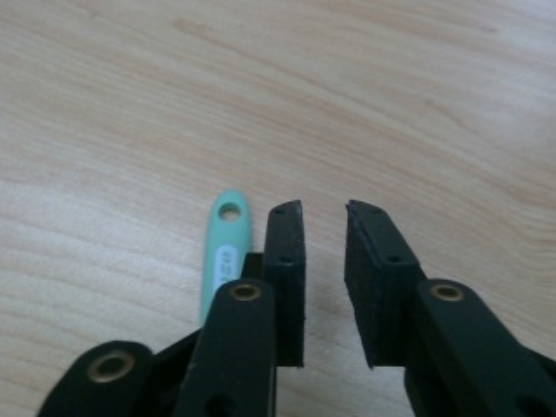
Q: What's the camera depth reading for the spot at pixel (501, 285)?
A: 13.1cm
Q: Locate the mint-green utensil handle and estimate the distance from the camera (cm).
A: (223, 247), 12.5cm
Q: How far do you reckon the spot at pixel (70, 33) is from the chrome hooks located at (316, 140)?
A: not in view
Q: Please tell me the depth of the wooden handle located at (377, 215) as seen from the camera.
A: wooden handle not visible
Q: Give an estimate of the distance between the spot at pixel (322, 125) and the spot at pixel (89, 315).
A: 10.9cm
